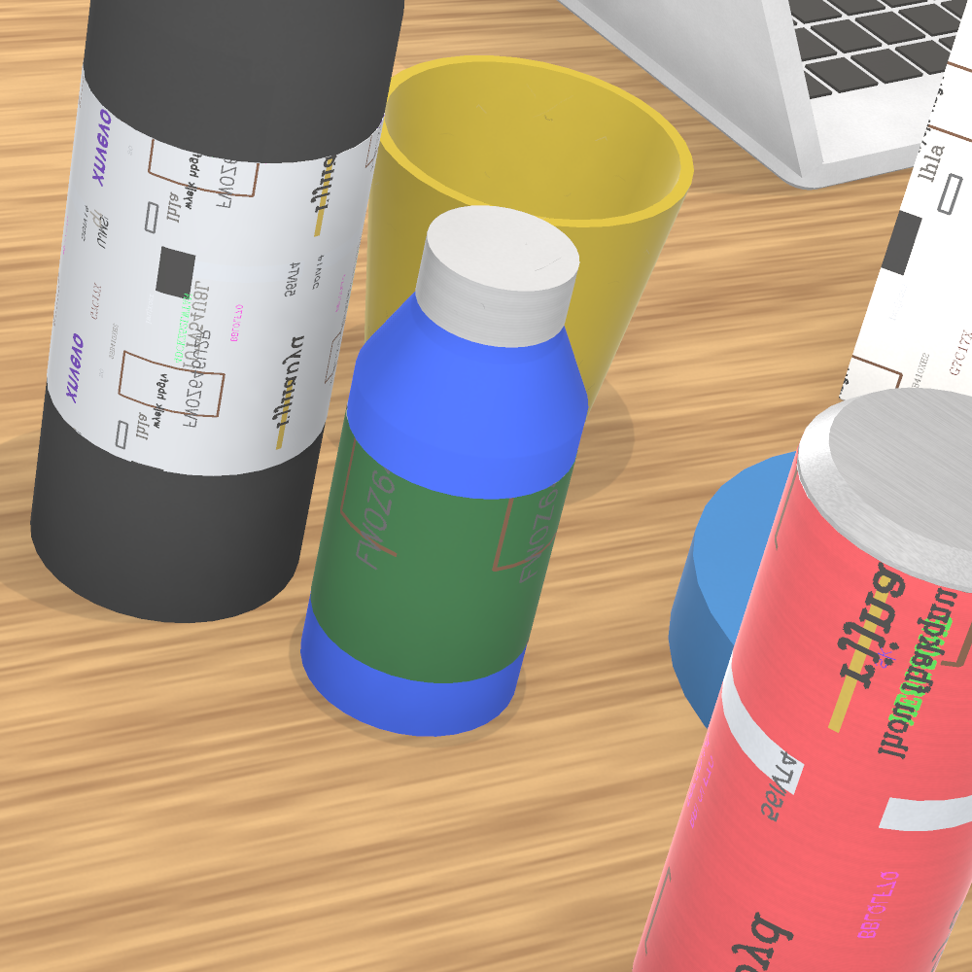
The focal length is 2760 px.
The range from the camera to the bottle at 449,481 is 21.1 inches.
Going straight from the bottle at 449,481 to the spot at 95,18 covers 4.4 inches.
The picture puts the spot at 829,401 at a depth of 27.8 inches.
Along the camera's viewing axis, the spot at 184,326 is 21.4 inches out.
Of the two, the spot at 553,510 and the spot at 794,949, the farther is the spot at 553,510.
